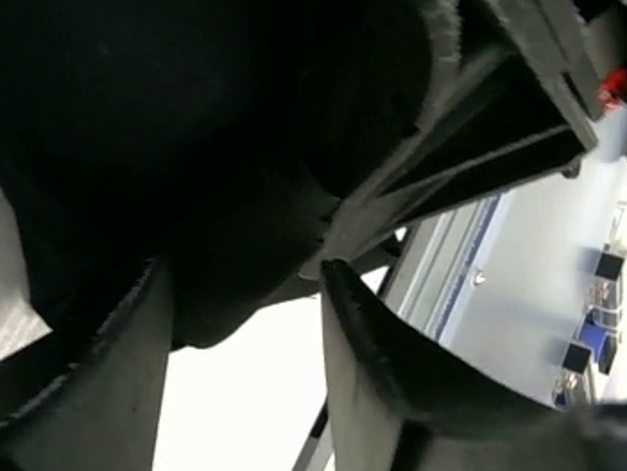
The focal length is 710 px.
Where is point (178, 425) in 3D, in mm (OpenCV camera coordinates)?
(-41, 57, 213)

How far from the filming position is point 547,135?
0.152m

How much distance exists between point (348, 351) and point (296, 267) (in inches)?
2.45

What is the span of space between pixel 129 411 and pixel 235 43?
9.0cm

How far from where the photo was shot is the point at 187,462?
22.3cm

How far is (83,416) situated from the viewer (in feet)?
0.265

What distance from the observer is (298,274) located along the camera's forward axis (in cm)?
16.5

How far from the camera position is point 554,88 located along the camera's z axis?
0.115 metres

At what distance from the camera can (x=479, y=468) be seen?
4.5 cm

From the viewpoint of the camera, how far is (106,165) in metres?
0.149

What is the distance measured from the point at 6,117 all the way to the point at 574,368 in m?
0.802

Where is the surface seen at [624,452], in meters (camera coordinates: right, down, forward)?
(0.014, 0.010, 0.033)

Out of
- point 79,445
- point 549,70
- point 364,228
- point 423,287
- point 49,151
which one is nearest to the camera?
point 79,445

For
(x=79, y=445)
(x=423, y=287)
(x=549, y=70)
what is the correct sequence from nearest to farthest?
(x=79, y=445), (x=549, y=70), (x=423, y=287)

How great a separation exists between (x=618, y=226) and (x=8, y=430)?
93.6cm

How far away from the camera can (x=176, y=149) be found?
0.159 metres

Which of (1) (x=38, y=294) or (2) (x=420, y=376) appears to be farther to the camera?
(1) (x=38, y=294)

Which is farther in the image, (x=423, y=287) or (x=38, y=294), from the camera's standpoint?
(x=423, y=287)

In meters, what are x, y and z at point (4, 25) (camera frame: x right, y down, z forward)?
(-0.056, -0.038, 0.123)

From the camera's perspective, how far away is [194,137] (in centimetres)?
16.0

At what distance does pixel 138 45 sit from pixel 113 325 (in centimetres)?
6.7

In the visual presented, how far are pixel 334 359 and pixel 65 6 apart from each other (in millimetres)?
82

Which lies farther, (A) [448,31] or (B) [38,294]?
(B) [38,294]
